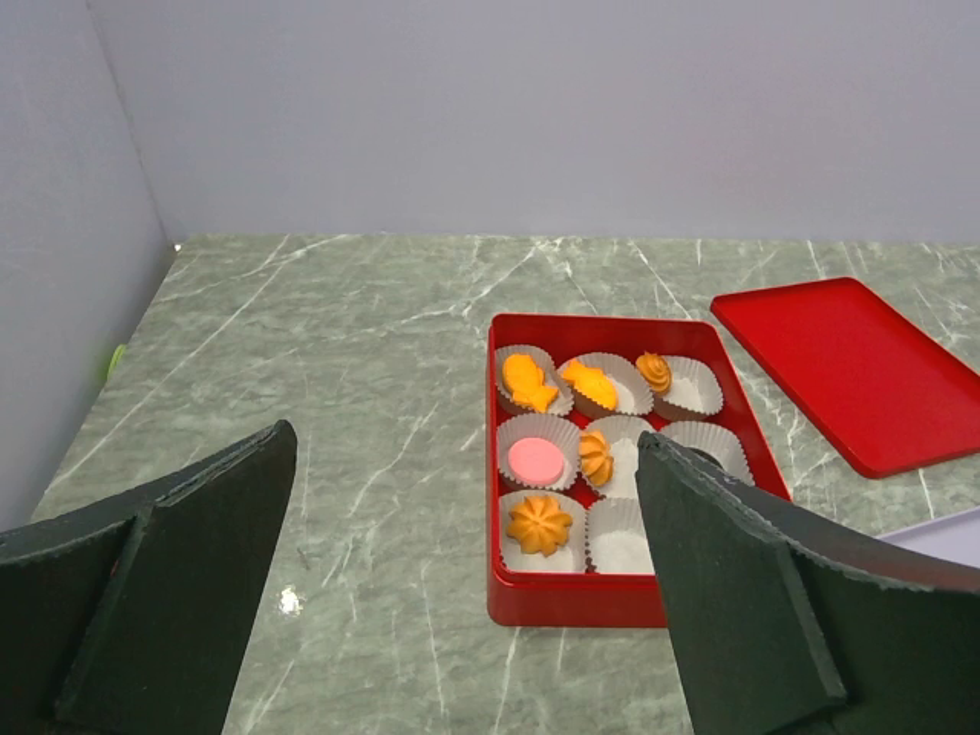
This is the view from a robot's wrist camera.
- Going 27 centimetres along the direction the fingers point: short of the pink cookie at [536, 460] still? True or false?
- False.
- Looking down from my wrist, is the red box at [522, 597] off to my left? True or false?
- False.
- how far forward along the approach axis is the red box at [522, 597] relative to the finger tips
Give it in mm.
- Measured along the approach axis, the fingertips are short of the red box at [522, 597] by 42 millimetres.
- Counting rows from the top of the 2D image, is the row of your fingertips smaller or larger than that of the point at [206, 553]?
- The row number is smaller for the fingertips.
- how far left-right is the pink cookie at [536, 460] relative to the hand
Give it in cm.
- To be in line with the pink cookie at [536, 460], the fingertips should slide 4.2 centimetres right.
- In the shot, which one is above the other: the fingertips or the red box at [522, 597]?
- The fingertips appear above the red box at [522, 597] in the shot.
